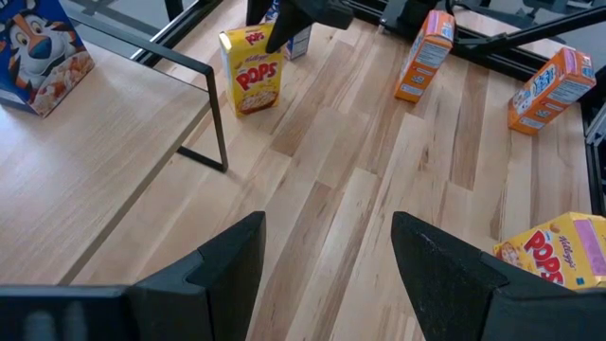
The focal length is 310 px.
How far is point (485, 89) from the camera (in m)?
0.582
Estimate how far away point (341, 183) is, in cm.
43.7
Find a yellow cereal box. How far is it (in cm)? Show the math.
Position in the image: (251, 66)
Opposite edges: (226, 75), (281, 63)
Span in the image = sqrt((281 - 226)^2 + (75 - 63)^2) = 56 px
Physical span: about 7.7 cm
Depth = focal length * physical span / span in the image = 310 * 7.7 / 56 = 42.6 cm
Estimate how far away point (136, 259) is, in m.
0.352
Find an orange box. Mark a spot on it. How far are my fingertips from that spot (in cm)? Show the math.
Where the fingertips would meet: at (333, 226), depth: about 11.0 cm
Orange box: at (432, 45), depth: about 44.0 cm
Forward = object depth - fingertip depth = 44.0 - 11.0 = 33.0 cm
Right of the fingertips: about 17.4 cm
Down from the fingertips: about -20.3 cm
Distance = sqrt(forward^2 + right^2 + down^2) = sqrt(33.0^2 + 17.4^2 + (-20.3)^2) = 42.5 cm
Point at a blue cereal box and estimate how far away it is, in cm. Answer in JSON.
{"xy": [47, 62], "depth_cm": 24.6}
